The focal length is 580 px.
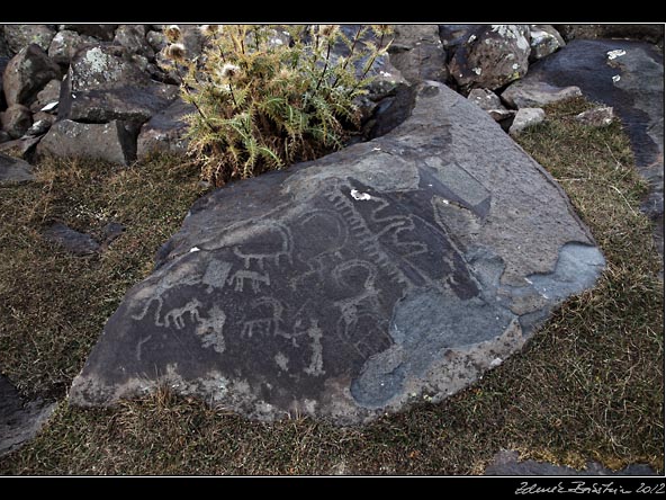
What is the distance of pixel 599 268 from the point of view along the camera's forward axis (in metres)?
3.03

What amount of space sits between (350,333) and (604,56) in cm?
428

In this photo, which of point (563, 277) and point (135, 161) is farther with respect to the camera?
point (135, 161)

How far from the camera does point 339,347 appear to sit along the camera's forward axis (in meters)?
2.59

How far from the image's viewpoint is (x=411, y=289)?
271cm

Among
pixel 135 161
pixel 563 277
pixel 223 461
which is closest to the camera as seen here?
pixel 223 461

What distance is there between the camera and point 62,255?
3568mm

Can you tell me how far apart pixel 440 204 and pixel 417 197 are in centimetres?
13

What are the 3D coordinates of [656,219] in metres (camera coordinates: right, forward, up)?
(1.99, 3.57, 0.19)

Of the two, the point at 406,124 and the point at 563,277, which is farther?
the point at 406,124

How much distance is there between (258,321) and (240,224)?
581mm

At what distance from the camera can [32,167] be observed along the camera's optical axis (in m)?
4.41

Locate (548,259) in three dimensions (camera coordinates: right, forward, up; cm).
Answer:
(110, 295, -5)

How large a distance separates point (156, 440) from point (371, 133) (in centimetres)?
256

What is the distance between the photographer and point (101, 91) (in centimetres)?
471

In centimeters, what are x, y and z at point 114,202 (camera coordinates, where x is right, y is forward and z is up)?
(-153, 401, 33)

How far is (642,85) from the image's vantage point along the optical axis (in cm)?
500

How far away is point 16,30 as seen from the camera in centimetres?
564

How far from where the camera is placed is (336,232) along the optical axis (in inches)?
113

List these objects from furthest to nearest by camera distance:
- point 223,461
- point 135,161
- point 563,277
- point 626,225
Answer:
1. point 135,161
2. point 626,225
3. point 563,277
4. point 223,461

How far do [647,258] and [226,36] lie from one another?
2904 mm

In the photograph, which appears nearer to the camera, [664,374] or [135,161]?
[664,374]

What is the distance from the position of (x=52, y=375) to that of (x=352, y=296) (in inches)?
61.9
